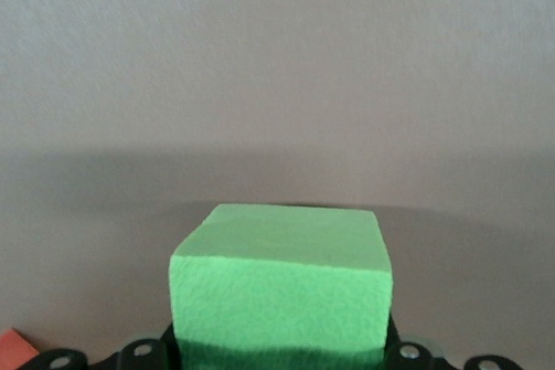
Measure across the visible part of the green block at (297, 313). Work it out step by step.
Real span ≈ 6.0 cm
Endpoints: (173, 313), (388, 313)
Span in the image = 388 - 173 = 215 px
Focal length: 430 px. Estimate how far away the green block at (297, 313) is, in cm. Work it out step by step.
Distance = focal length * real span / span in the image = 430 * 6.0 / 215 = 12.0 cm
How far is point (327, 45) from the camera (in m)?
0.181
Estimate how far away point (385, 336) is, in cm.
12.0
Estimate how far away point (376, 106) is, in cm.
18.4
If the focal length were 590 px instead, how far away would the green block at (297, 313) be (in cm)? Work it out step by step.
Distance = focal length * real span / span in the image = 590 * 6.0 / 215 = 16.5 cm
